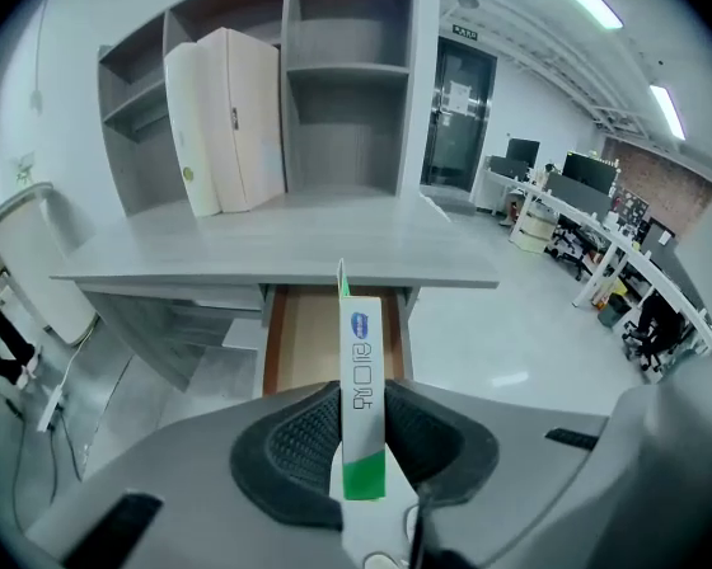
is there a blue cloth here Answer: No
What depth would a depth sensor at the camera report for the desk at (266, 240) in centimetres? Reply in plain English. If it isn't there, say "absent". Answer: The distance between the lens and the desk at (266, 240) is 23 cm.
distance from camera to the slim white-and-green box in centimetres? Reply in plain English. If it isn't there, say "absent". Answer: From the viewpoint of this photo, the slim white-and-green box is 11 cm away.
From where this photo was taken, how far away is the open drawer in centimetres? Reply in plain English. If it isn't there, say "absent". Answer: In camera coordinates, the open drawer has a depth of 29 cm.
